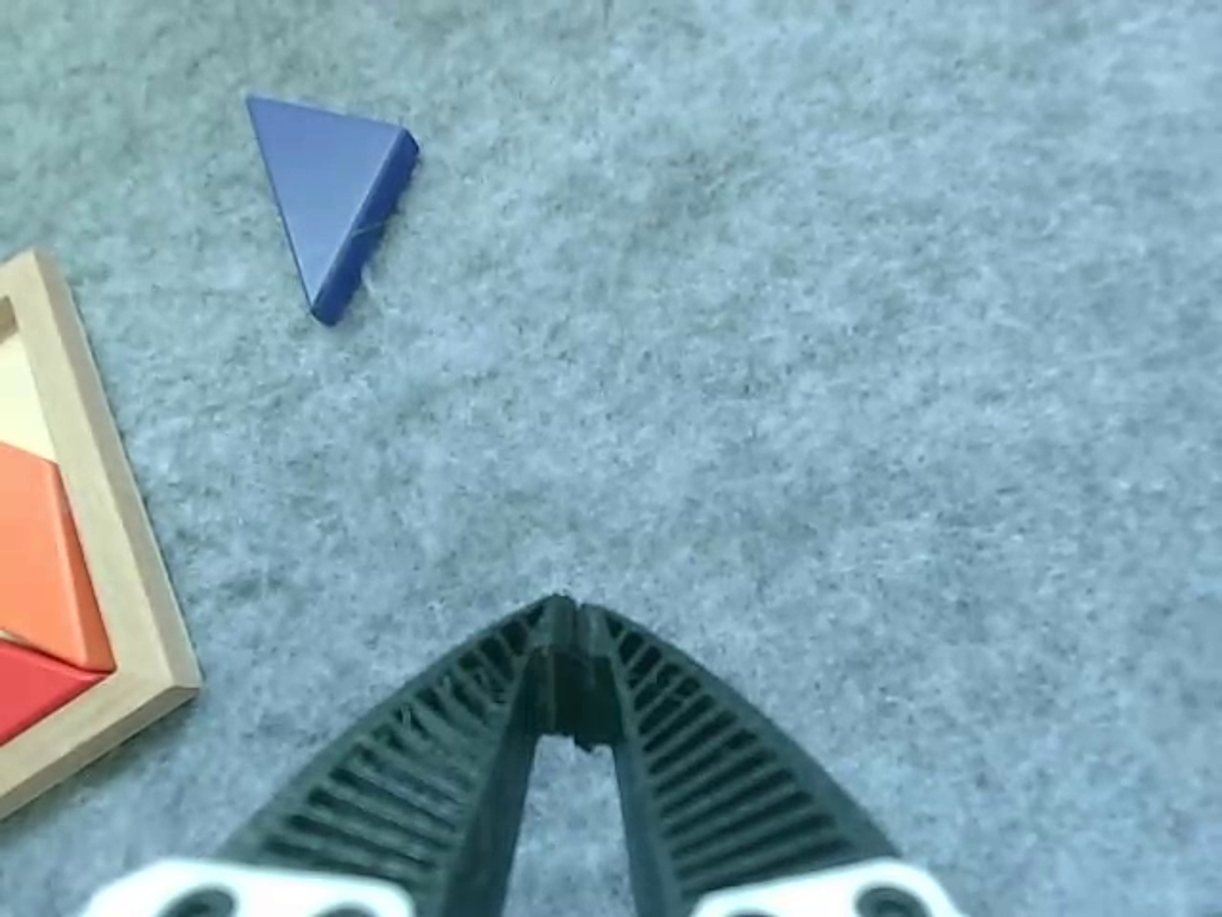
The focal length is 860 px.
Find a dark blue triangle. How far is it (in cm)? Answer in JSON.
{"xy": [331, 182], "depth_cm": 19.1}
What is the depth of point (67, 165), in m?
0.228
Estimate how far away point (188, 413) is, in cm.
19.3
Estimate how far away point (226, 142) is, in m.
0.217
